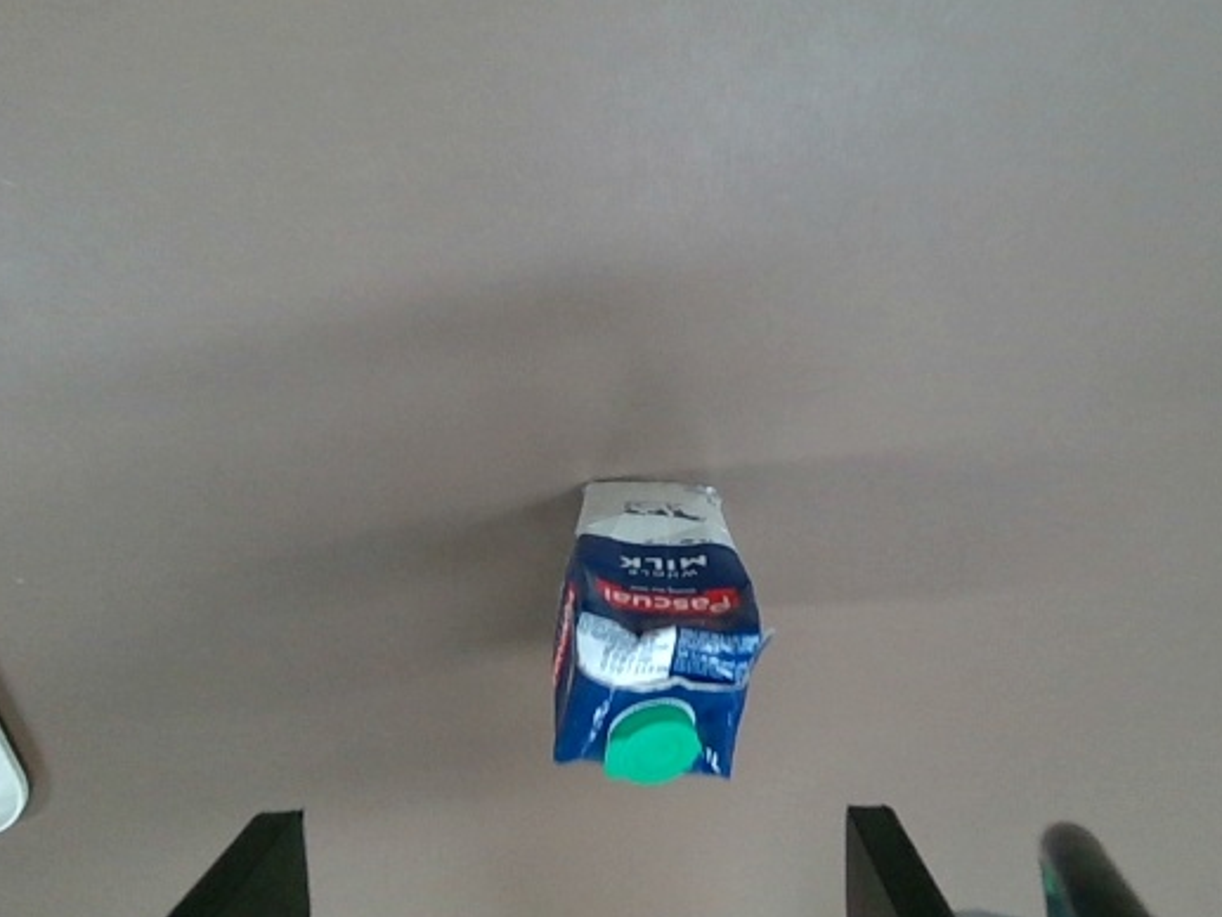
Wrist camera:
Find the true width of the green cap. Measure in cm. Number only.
3.2
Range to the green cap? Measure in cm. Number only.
32.0
